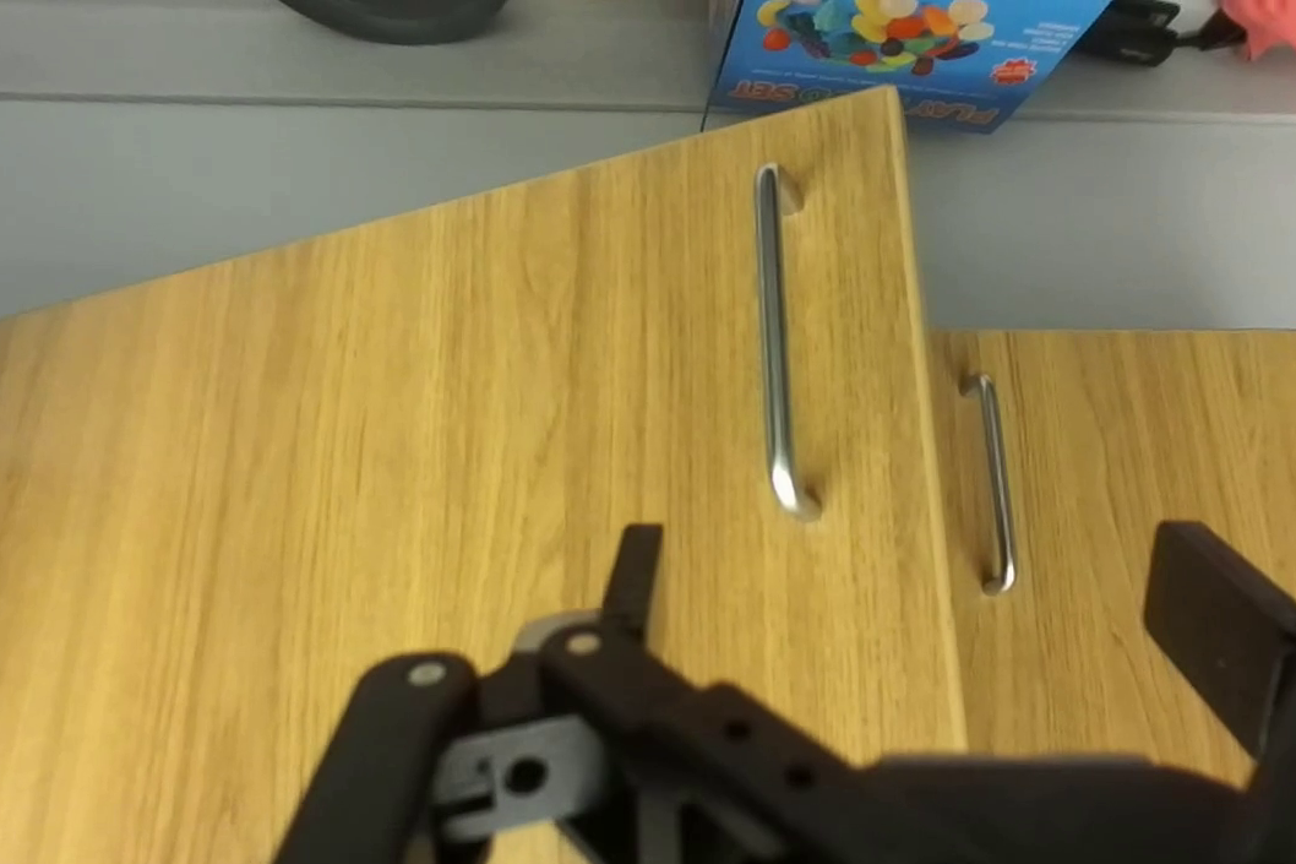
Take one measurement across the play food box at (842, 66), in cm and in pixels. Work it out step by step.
True size ≈ 28.2 cm
Edge pixels: (719, 66), (1054, 66)
Apparent size = 1054 − 719 = 335 px
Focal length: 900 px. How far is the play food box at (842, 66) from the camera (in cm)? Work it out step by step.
Distance from the camera = focal length × true size ÷ apparent size = 900 × 28.2 ÷ 335 = 75.8 cm
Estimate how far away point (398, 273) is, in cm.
36.0
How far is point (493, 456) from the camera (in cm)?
31.9
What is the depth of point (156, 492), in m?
0.370
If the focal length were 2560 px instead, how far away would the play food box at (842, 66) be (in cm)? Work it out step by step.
Distance from the camera = focal length × true size ÷ apparent size = 2560 × 28.2 ÷ 335 = 215.5 cm
